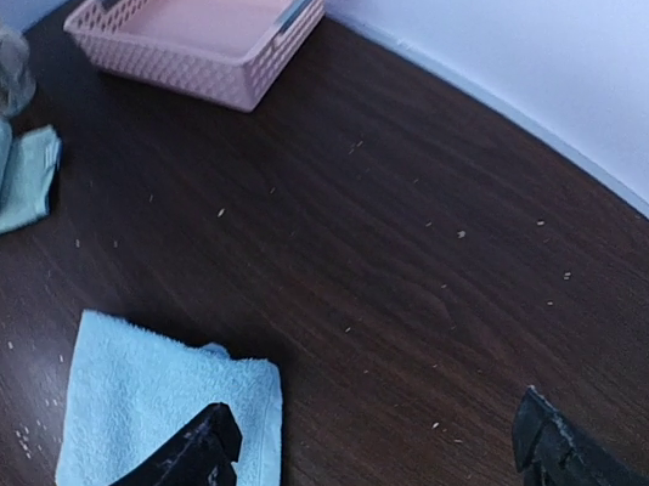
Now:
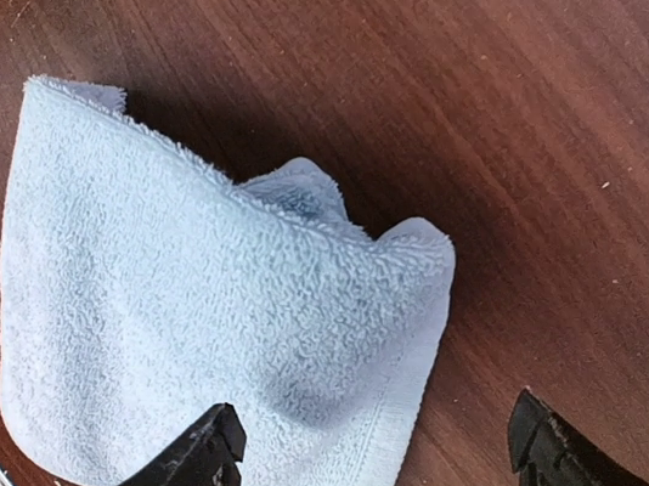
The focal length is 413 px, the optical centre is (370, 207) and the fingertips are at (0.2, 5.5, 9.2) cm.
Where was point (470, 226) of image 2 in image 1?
[287, 361]
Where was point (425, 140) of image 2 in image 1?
[262, 327]
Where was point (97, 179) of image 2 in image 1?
[128, 353]
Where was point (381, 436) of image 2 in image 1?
[265, 458]
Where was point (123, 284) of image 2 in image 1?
[141, 398]
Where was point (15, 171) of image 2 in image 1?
[81, 353]
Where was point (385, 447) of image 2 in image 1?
[269, 464]
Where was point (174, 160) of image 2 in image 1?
[164, 341]
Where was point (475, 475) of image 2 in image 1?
out of view
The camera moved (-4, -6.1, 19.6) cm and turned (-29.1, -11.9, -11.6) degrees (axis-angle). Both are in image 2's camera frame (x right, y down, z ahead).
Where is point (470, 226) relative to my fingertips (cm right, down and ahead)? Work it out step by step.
Same point in image 1: (287, 361)
Lens distortion: too large to triangulate
Depth by eye ≈ 14.4 cm
Right of the camera = (x - centre x) · depth / focal length = (470 - 370) · 14.4 / 413 = 3.5 cm
Down from the camera = (y - centre y) · depth / focal length = (226 - 207) · 14.4 / 413 = 0.7 cm
Offset = (right, down, depth) - fingertips = (3.5, 0.7, 14.4) - (0.2, 5.5, 9.2) = (3.3, -4.8, 5.2) cm
Between the fingers? no
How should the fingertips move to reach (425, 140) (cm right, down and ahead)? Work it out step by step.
Same point in image 1: (262, 327)
Lens distortion: too large to triangulate
Depth by eye ≈ 14.4 cm
Right of the camera = (x - centre x) · depth / focal length = (425 - 370) · 14.4 / 413 = 1.9 cm
Down from the camera = (y - centre y) · depth / focal length = (140 - 207) · 14.4 / 413 = -2.3 cm
Offset = (right, down, depth) - fingertips = (1.9, -2.3, 14.4) - (0.2, 5.5, 9.2) = (1.7, -7.8, 5.2) cm
Between the fingers? no
